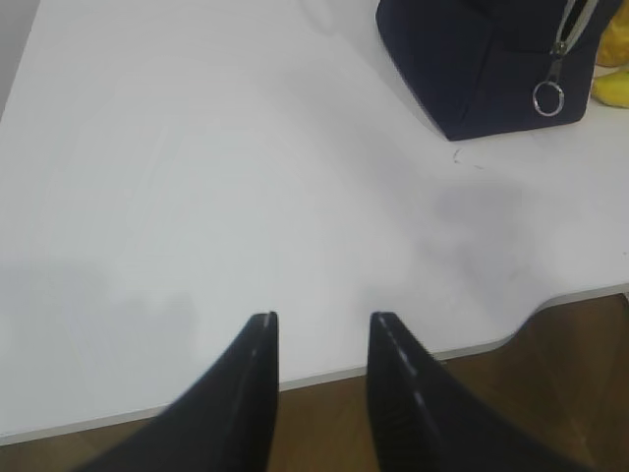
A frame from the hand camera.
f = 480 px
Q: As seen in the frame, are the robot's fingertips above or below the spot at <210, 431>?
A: above
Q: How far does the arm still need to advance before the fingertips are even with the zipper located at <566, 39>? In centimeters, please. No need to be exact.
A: ~35 centimeters
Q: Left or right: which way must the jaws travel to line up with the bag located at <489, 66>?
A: right
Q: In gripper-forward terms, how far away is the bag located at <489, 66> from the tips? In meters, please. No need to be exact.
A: ~0.34 meters
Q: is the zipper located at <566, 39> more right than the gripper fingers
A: yep
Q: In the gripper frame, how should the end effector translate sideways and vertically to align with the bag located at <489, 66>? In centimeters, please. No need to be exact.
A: 15 centimeters to the right, 5 centimeters up
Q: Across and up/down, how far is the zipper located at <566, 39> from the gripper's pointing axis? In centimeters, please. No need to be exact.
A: 21 centimeters to the right, 7 centimeters up
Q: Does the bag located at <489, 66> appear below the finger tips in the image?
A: nope
